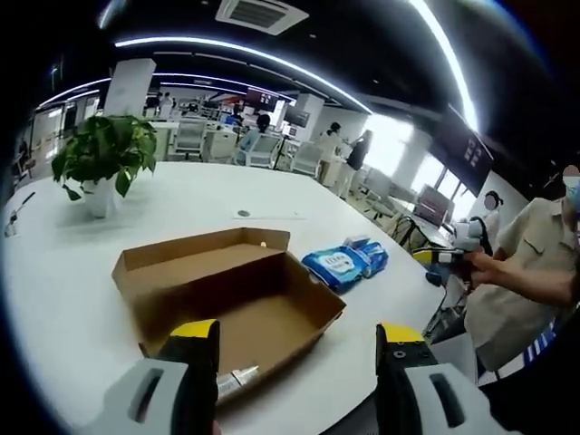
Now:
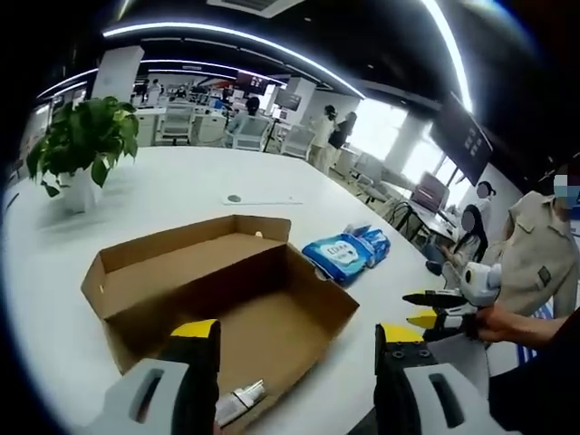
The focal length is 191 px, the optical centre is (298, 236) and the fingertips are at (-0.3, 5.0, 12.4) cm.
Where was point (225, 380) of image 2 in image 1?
[226, 363]
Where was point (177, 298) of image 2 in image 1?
[190, 292]
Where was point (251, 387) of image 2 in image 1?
[248, 371]
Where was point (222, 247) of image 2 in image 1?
[230, 254]
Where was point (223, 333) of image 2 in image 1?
[222, 331]
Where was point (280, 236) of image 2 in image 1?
[280, 245]
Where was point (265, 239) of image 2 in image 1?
[268, 248]
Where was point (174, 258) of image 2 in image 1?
[189, 261]
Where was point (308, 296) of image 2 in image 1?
[302, 298]
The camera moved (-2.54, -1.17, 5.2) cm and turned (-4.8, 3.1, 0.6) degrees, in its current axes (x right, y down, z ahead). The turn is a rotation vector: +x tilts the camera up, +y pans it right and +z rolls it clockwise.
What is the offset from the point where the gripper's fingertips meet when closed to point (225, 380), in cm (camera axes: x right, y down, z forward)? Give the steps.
In image 1: (226, 363)
Lens distortion: too large to triangulate
Depth: about 17.8 cm
Right of the camera: about -9.2 cm
Down from the camera: about 18.3 cm
From the fingertips = (right, down, depth) - fingertips = (-9.2, 18.3, 17.8) - (-0.3, 5.0, 12.4) = (-8.9, 13.3, 5.4) cm
Between the fingers? no
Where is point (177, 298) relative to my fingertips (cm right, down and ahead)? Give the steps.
In image 1: (190, 292)
Lens distortion: too large to triangulate
Depth: about 18.1 cm
Right of the camera: about -14.1 cm
Down from the camera: about 7.3 cm
From the fingertips = (right, down, depth) - fingertips = (-14.1, 7.3, 18.1) - (-0.3, 5.0, 12.4) = (-13.8, 2.3, 5.7) cm
Between the fingers? no
